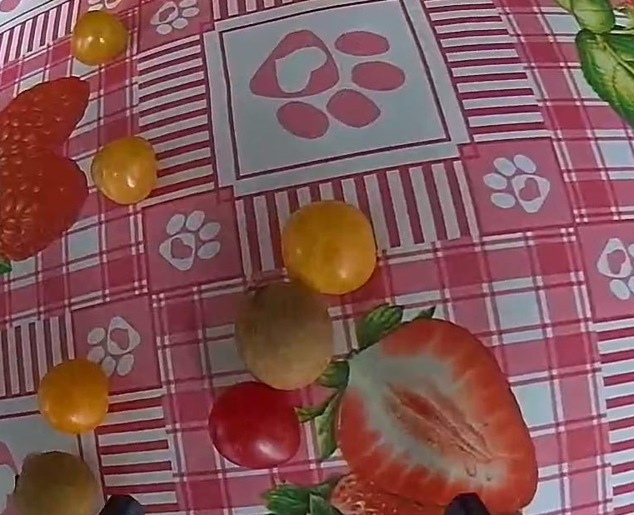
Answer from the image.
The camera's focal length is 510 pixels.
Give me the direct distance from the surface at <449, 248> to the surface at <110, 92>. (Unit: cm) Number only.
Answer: 13.1
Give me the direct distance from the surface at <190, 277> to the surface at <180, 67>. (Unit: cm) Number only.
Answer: 7.8
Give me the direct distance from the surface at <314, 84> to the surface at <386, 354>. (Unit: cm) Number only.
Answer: 8.8
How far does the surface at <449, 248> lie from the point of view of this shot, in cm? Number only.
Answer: 14.1
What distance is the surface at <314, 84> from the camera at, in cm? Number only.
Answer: 16.1
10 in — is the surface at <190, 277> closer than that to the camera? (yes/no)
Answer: yes
